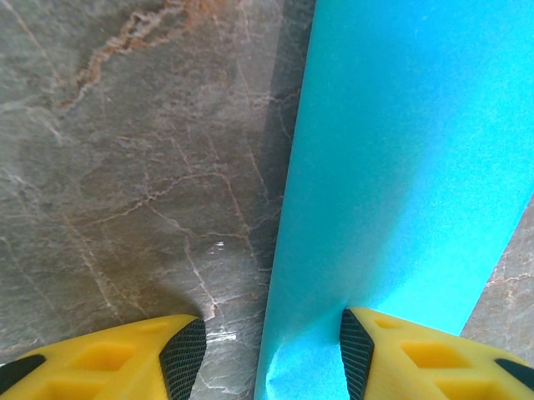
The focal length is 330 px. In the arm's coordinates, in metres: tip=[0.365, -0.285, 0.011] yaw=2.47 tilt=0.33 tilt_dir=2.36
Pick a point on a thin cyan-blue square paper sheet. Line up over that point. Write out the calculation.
Thin cyan-blue square paper sheet: at (410, 179)
Where the gripper would land: (267, 322)
Offset right in the image ≈ 0.039 m
Offset up in the image ≈ 0.039 m
Image right, in the arm's axes = (cos(yaw), sin(yaw)) = (cos(2.47), sin(2.47)) = (-0.783, 0.622)
Image up, in the arm's axes = (-sin(yaw), cos(yaw)) = (-0.622, -0.783)
Move = offset right * image right + offset up * image up = 0.039 * (-0.783, 0.622) + 0.039 * (-0.622, -0.783) = (-0.055, -0.006) m
Goal = tip + move = (0.365, -0.285) + (-0.055, -0.006) = (0.310, -0.291) m
Length of the move = sqrt((-0.055)^2 + (-0.006)^2) = 0.055 m
Lined up already (within 0.02 m)? 0.055 >= 0.02, so no
